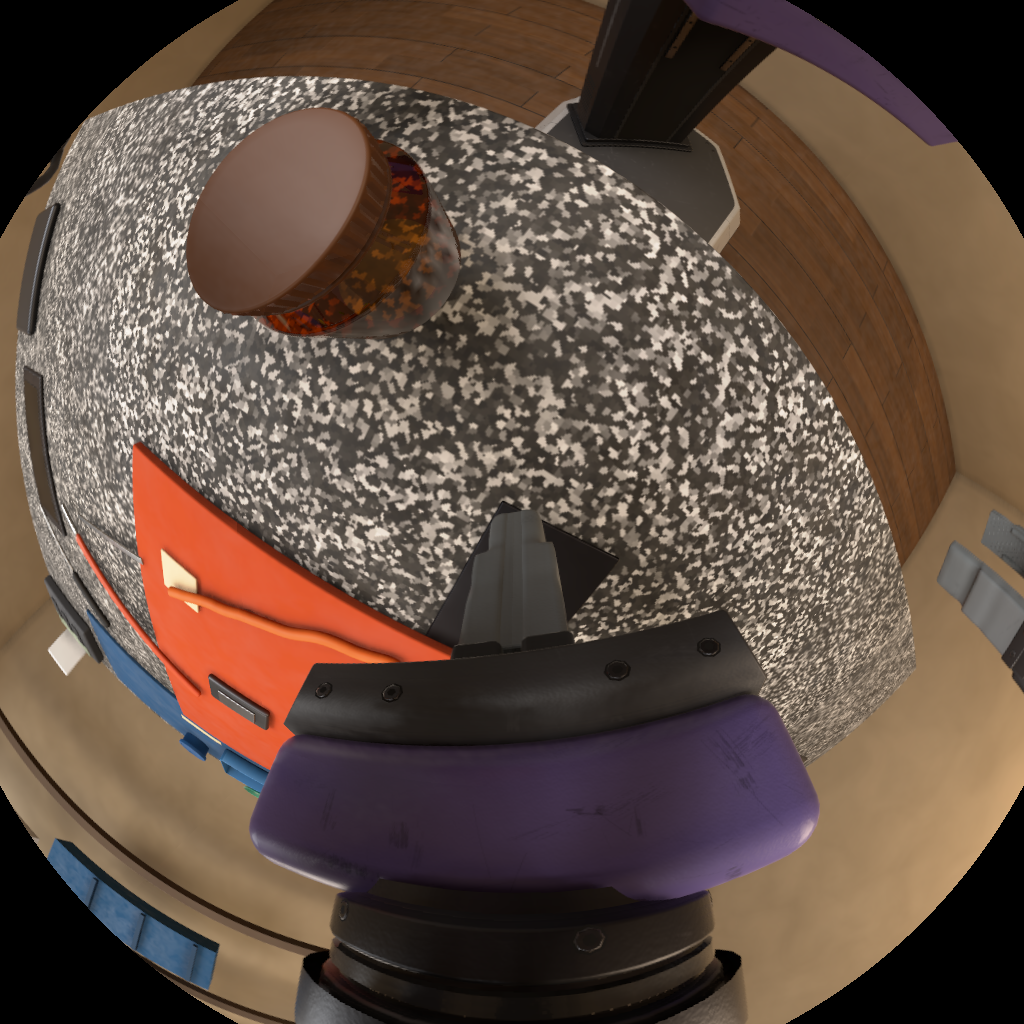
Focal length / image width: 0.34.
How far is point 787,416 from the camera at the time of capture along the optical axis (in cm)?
16.2

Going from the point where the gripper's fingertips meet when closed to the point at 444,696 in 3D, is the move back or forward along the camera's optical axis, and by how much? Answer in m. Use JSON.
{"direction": "back", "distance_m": 0.095}

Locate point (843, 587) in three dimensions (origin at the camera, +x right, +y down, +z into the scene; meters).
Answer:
(0.317, 0.072, 0.222)

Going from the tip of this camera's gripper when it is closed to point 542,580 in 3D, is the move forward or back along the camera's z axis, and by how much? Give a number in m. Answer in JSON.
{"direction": "back", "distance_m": 0.053}

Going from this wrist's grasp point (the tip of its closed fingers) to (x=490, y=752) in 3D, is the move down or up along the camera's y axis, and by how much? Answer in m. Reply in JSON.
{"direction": "down", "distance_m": 0.026}

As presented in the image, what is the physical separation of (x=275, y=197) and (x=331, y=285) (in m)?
0.03

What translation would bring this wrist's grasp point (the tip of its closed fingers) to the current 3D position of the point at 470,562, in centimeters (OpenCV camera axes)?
(-2.8, 1.8, 5.0)

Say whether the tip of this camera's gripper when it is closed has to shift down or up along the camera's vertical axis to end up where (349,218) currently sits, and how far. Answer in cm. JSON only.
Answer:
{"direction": "up", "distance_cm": 7.6}

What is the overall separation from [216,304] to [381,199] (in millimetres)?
51

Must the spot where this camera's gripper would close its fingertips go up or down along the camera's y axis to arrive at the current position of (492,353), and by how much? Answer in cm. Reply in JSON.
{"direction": "up", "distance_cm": 8.8}

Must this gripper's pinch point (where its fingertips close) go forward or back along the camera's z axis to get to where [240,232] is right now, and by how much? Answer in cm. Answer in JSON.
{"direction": "back", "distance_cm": 10.5}

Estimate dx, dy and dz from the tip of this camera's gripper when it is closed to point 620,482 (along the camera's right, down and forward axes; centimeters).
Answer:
(5.5, -2.8, 3.0)

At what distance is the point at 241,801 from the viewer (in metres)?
1.04

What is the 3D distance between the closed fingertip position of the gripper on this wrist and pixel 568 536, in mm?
50

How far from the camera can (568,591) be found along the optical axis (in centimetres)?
21.2

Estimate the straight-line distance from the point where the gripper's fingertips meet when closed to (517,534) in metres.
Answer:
0.03

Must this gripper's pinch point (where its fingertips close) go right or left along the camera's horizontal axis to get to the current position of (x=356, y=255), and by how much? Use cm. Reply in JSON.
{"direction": "left", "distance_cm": 4.3}

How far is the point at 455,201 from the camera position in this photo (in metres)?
0.12

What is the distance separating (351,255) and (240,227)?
0.114 ft

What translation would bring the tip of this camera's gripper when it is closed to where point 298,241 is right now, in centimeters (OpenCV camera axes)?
(-5.3, -7.4, -10.1)
